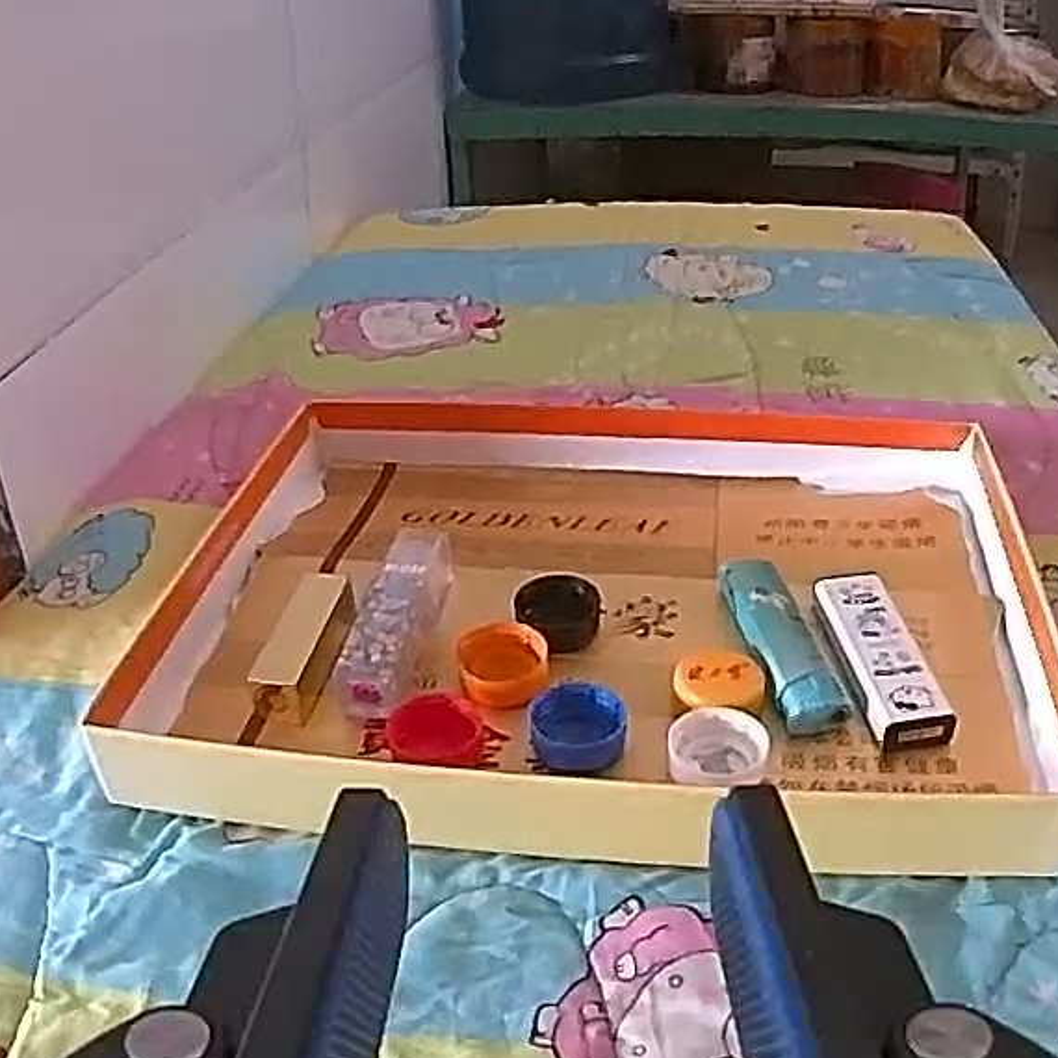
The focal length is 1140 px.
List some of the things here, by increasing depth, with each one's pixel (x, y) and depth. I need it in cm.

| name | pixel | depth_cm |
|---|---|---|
| plastic bottle cap | [713, 747] | 35.1 |
| plastic bottle cap | [574, 726] | 35.9 |
| plastic bottle cap | [435, 728] | 36.0 |
| plastic bottle cap | [732, 680] | 36.2 |
| clear plastic container | [383, 659] | 36.5 |
| small wooden block | [292, 669] | 36.6 |
| plastic bottle cap | [500, 665] | 38.6 |
| plastic bottle cap | [565, 609] | 40.1 |

